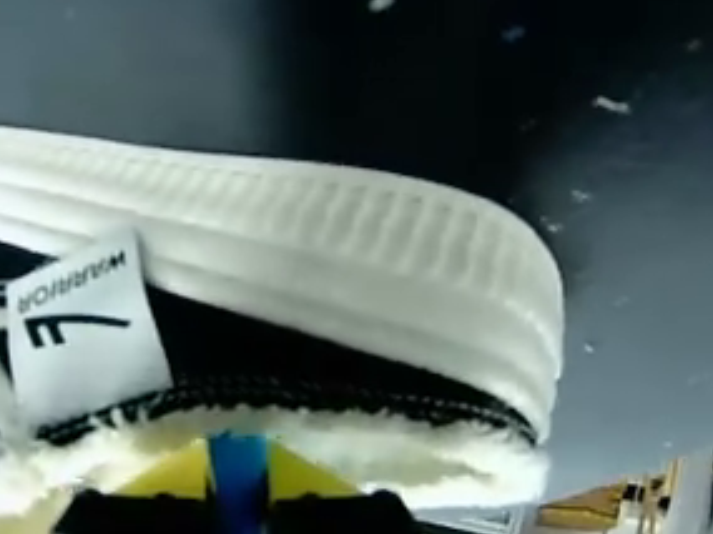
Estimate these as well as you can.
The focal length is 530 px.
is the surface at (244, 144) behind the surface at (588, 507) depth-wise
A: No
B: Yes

A

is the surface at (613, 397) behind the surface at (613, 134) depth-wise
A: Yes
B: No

A

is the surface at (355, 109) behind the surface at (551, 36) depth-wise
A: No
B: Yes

B

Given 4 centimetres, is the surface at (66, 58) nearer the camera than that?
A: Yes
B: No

B

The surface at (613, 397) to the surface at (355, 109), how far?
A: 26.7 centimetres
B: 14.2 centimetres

B

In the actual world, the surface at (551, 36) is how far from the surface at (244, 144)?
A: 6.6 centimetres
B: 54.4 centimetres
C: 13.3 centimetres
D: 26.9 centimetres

A

